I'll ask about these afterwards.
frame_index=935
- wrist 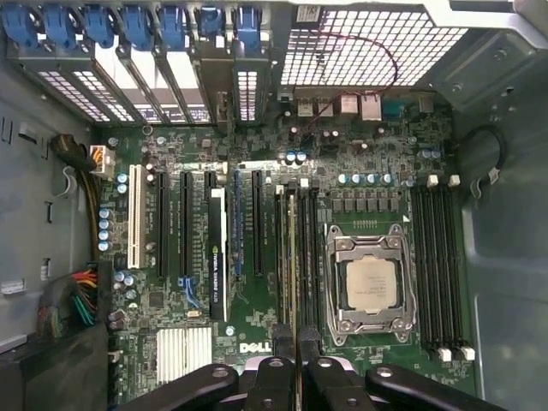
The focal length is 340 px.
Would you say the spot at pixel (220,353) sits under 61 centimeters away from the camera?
yep
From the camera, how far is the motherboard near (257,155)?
30 centimeters
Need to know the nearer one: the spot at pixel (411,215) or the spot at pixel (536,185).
the spot at pixel (536,185)
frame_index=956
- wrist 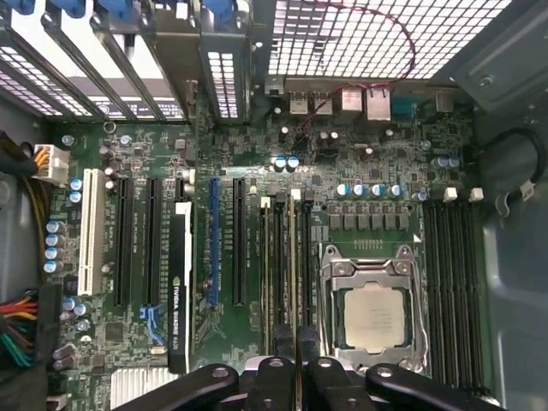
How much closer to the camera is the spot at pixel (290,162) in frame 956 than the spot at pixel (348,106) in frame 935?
4 centimeters
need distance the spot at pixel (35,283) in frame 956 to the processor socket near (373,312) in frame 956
24 centimeters
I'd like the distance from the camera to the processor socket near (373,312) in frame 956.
24 centimeters
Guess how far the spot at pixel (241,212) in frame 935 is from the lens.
30 centimeters
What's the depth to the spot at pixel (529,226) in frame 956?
22 centimeters
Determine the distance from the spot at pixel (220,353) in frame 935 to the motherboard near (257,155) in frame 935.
17 centimeters
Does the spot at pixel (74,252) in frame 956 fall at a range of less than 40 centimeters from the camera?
yep
